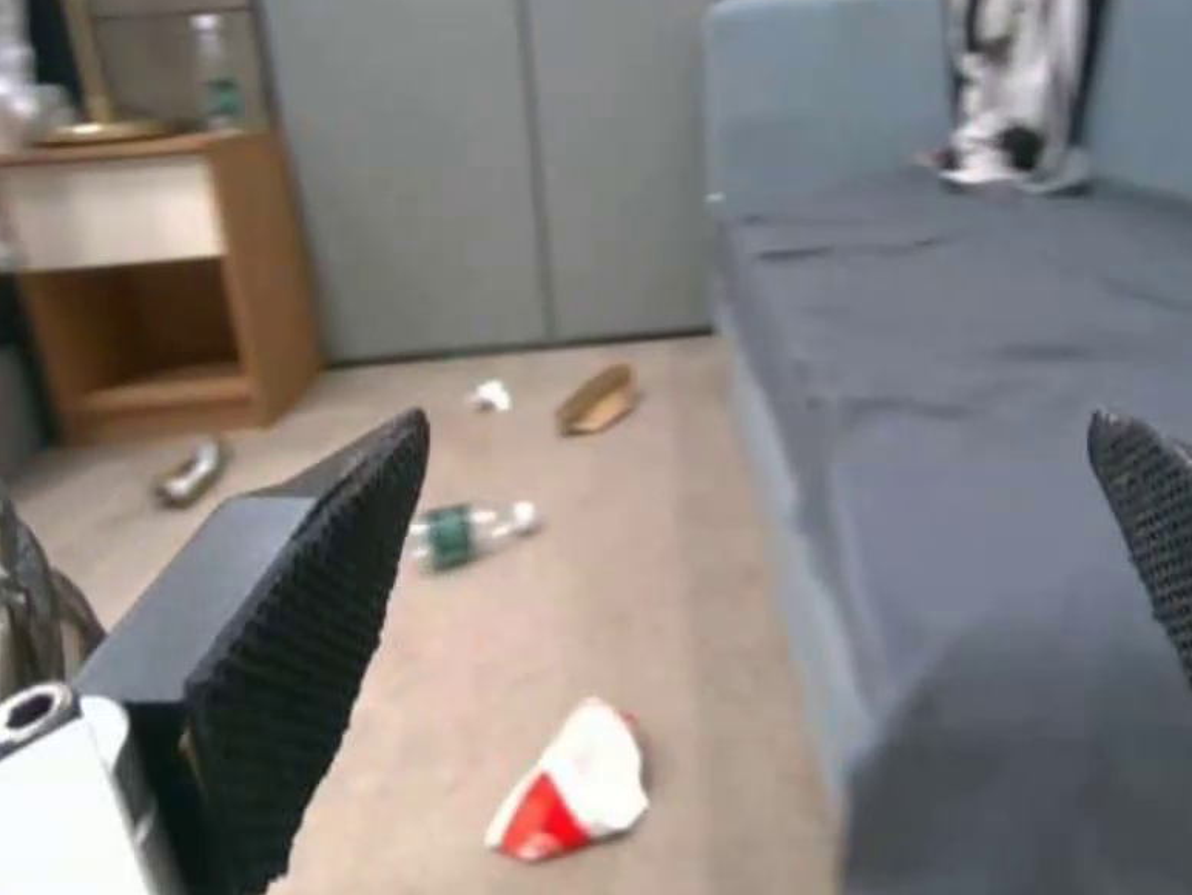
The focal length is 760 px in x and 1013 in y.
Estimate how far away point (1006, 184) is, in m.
1.250
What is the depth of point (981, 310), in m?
0.755
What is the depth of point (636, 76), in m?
1.607
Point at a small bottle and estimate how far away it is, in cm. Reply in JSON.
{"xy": [451, 536], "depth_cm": 103.1}
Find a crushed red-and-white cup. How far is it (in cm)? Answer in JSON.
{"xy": [579, 798], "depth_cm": 66.5}
